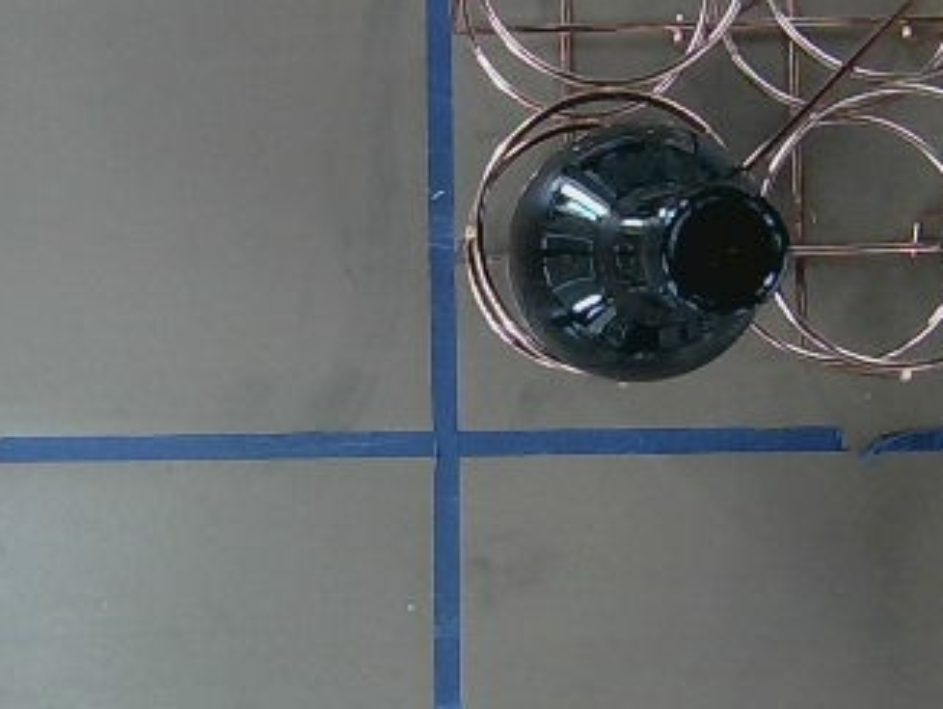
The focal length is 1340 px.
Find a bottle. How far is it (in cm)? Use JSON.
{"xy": [649, 250], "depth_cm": 27.7}
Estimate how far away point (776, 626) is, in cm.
51.9
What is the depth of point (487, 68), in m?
0.51
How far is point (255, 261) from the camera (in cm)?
52.2
